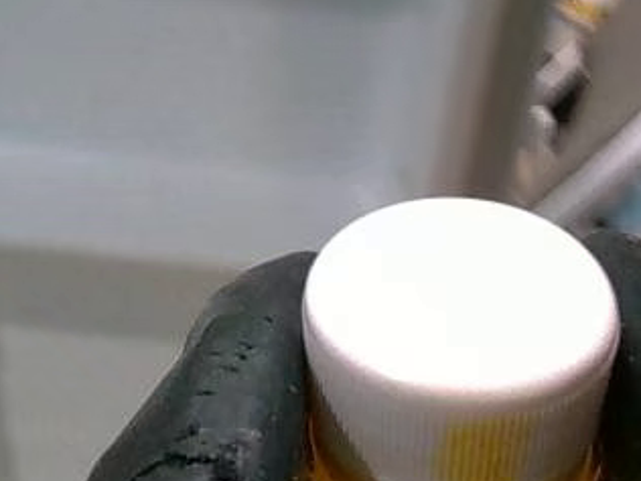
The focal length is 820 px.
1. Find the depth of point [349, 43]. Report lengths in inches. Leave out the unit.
14.7
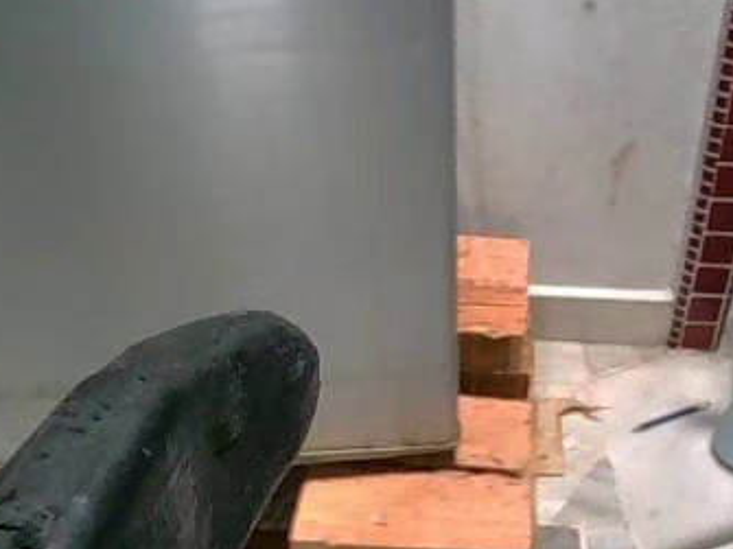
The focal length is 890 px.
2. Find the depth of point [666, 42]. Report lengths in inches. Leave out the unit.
38.0
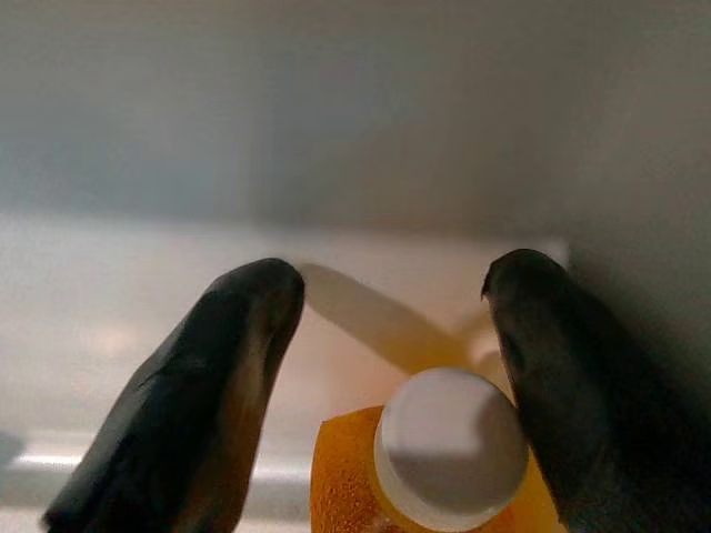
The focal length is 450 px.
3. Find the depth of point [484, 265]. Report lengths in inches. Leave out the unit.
4.4
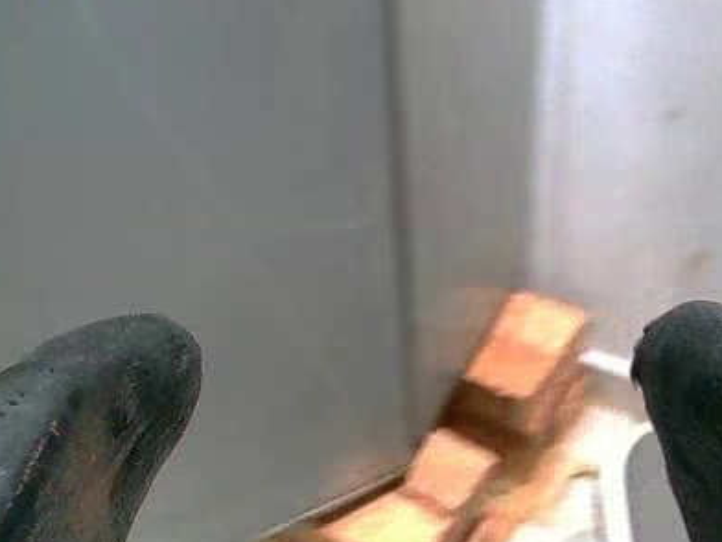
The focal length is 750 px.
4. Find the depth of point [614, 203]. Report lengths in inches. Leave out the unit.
38.1
